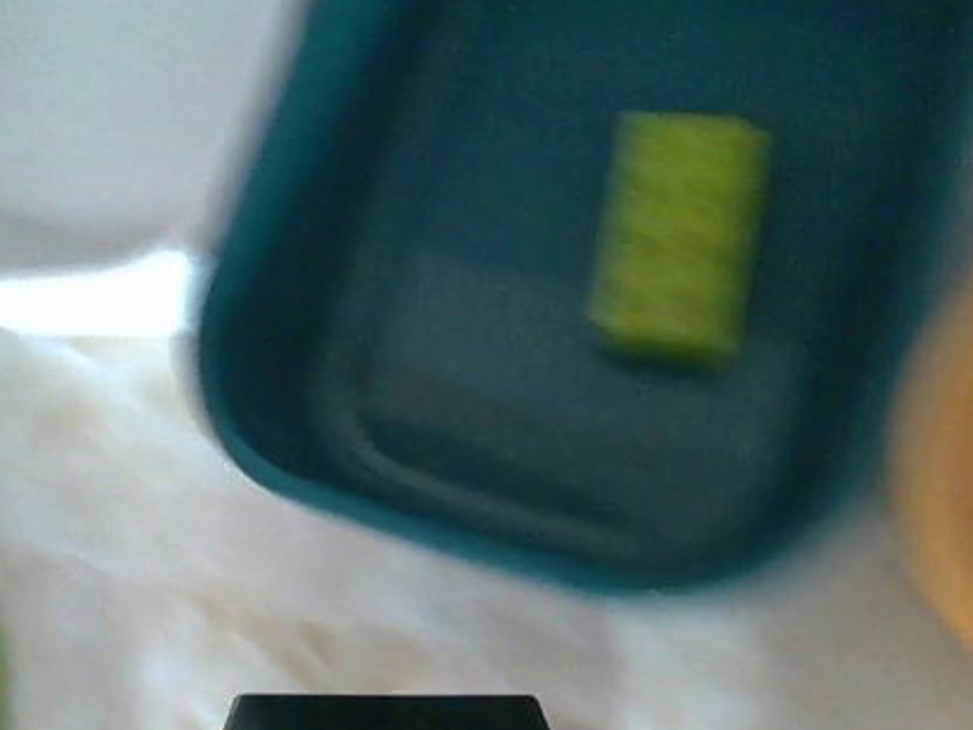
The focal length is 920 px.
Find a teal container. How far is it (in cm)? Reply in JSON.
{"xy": [410, 375], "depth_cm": 27.9}
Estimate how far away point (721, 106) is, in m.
0.27
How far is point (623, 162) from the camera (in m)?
0.28
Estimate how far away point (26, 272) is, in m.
0.26
